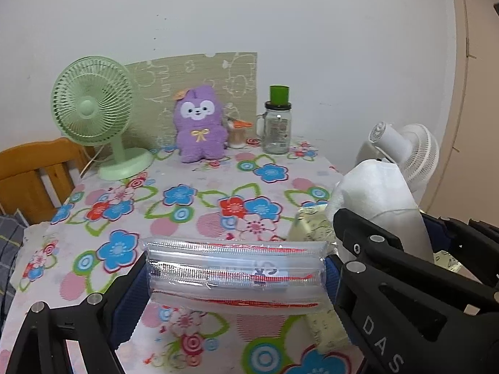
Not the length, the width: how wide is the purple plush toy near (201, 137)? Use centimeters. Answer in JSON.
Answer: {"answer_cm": 12.4}
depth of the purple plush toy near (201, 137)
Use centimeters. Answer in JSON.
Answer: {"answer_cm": 56.0}
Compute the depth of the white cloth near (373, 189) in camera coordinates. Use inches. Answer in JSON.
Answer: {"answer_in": 4.2}
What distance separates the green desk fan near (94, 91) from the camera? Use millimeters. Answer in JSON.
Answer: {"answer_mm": 361}
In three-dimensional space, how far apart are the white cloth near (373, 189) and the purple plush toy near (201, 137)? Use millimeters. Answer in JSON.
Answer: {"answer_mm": 504}
